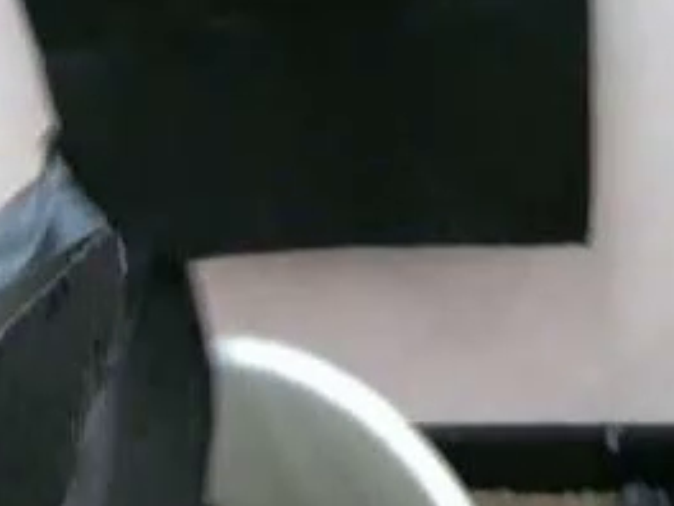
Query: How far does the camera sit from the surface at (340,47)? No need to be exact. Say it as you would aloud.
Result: Forty-four centimetres
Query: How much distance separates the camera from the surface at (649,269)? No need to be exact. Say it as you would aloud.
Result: Fifty-one centimetres
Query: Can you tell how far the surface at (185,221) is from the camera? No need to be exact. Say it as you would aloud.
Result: Fifty-one centimetres
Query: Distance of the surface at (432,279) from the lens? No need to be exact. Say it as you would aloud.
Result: Fifty-five centimetres
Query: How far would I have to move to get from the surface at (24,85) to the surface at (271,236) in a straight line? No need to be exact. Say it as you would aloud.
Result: Seventeen centimetres
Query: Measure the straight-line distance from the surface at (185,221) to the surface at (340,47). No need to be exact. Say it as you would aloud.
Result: Fourteen centimetres
